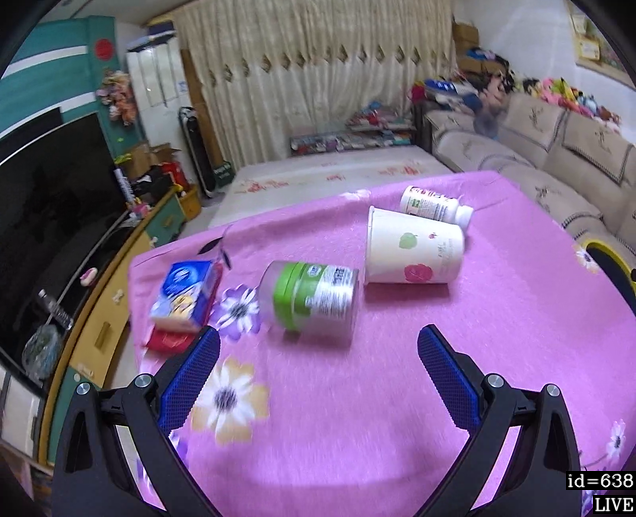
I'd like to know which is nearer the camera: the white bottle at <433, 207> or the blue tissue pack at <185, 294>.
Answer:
the blue tissue pack
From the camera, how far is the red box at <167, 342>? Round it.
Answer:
19 cm
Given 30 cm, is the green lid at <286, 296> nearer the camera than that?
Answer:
yes
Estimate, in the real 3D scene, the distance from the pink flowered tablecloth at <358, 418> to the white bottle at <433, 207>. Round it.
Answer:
21 cm
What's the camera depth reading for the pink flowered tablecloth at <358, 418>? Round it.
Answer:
14 cm
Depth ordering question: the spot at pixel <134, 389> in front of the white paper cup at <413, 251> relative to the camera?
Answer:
yes
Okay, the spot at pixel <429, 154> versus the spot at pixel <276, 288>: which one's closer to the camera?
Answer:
the spot at pixel <276, 288>
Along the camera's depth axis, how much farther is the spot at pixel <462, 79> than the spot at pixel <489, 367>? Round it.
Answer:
153 cm
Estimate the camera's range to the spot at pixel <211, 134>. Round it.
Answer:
217 cm
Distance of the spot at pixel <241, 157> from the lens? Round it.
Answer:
248 cm
